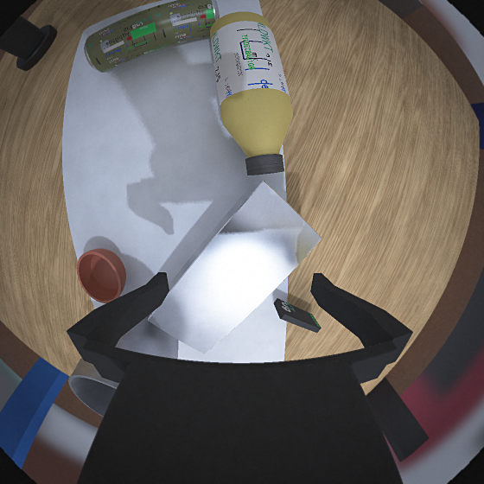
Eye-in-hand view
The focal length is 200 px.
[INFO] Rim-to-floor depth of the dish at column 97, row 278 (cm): 2.1
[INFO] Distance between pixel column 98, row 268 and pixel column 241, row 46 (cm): 25.7
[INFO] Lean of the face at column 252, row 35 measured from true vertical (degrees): 85
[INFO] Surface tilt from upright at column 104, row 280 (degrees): 89
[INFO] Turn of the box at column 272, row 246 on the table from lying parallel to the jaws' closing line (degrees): 49
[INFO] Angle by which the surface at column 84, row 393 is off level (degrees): 89
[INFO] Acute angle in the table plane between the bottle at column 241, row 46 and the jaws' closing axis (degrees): 82
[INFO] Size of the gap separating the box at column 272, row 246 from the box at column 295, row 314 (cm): 3.6
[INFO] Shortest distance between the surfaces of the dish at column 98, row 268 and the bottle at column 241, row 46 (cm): 15.1
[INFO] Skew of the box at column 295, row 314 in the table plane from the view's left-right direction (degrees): 31
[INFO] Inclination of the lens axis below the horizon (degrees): 74
